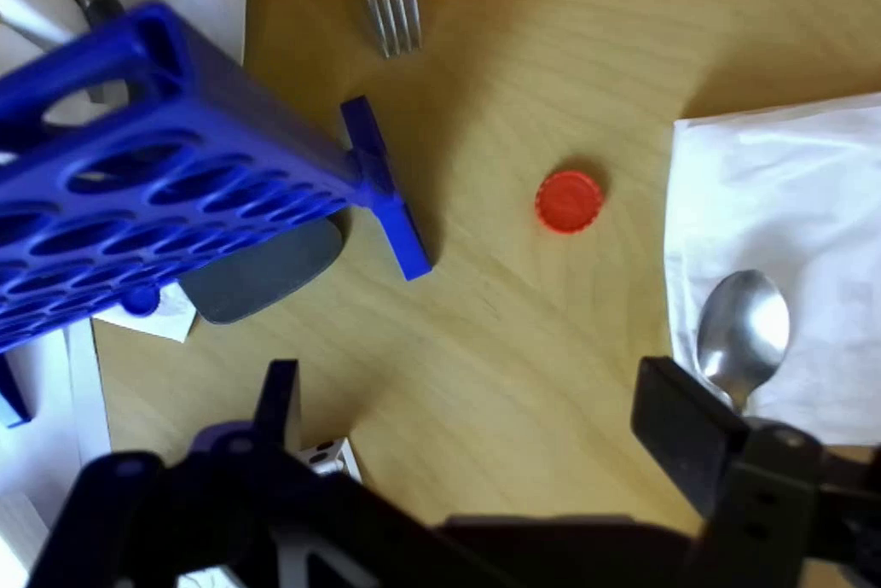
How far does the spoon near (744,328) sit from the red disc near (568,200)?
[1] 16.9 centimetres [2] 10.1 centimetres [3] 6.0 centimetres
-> [2]
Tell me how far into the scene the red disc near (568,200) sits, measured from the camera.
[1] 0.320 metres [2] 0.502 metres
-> [1]
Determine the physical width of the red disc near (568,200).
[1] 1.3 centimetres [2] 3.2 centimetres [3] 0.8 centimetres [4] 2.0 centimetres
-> [2]
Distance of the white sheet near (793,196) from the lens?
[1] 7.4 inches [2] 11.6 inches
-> [2]
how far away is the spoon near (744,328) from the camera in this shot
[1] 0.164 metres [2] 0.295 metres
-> [2]
